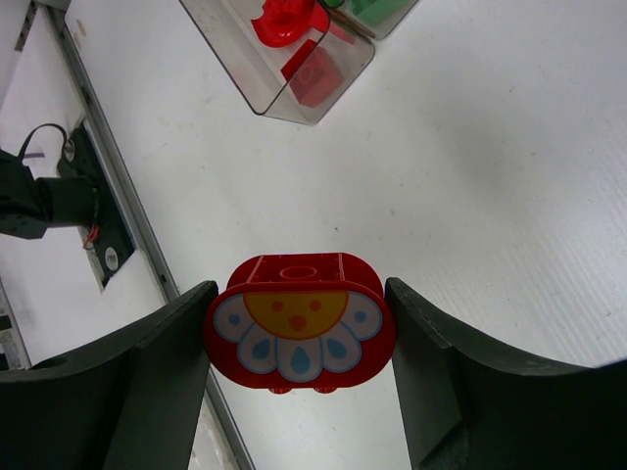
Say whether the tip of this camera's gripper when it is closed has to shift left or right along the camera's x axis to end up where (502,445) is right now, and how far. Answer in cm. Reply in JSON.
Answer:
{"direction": "right", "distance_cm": 3.5}

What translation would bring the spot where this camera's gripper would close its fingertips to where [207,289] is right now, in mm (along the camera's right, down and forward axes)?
(-32, -2, -18)

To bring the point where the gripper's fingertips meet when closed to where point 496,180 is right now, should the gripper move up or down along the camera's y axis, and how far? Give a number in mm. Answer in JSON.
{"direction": "up", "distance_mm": 54}

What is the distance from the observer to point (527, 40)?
21.5 centimetres

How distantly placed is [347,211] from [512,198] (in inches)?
4.50

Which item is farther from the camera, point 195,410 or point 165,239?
point 165,239

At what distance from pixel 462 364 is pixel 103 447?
66mm

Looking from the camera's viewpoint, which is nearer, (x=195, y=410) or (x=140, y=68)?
(x=195, y=410)

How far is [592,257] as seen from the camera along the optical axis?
20.8 centimetres

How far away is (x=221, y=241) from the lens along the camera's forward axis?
380 millimetres

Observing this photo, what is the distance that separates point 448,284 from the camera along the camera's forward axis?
0.255 m

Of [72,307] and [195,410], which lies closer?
[195,410]

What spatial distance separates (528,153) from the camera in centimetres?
22.1

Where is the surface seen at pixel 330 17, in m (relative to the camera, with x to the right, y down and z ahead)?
(0.009, -0.128, 0.222)

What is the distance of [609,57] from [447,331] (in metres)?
0.195

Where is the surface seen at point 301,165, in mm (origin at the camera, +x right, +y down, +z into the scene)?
(-12, -58, 315)

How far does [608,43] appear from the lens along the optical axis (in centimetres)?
19.5

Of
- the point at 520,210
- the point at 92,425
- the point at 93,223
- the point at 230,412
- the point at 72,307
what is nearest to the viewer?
the point at 92,425

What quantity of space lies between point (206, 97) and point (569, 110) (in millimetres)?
301

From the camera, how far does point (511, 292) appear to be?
23.3 cm

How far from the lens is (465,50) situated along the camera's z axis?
9.22 inches

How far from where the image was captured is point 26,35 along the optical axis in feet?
1.908

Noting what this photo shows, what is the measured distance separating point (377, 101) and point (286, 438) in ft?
0.989

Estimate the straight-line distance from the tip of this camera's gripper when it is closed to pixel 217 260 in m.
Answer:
0.254

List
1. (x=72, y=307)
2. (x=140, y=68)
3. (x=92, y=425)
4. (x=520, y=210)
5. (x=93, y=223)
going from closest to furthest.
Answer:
(x=92, y=425), (x=520, y=210), (x=140, y=68), (x=93, y=223), (x=72, y=307)

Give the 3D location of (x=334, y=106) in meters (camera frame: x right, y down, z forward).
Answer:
(0.014, -0.099, 0.291)

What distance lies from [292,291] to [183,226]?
1.079 ft
